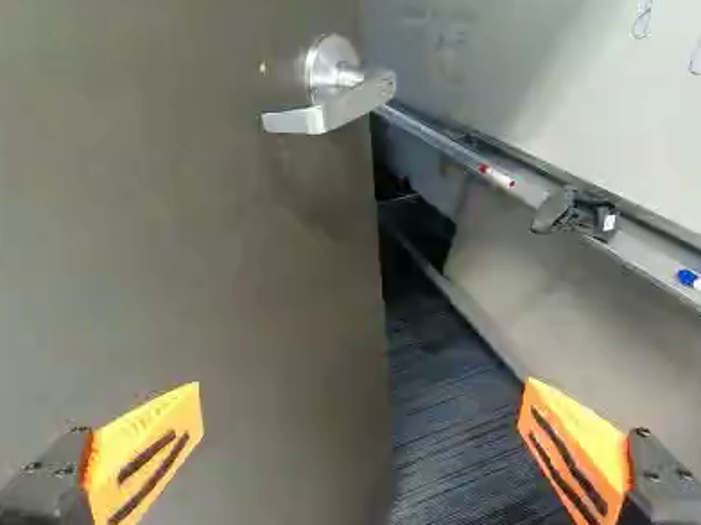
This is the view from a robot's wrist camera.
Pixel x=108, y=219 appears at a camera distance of 30.5 cm.
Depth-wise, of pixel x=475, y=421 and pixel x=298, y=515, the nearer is pixel x=298, y=515.
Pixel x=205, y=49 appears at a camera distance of 33.5 cm.
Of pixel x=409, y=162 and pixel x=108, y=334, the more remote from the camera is pixel x=409, y=162.
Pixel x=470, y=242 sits 151.4 cm from the camera.
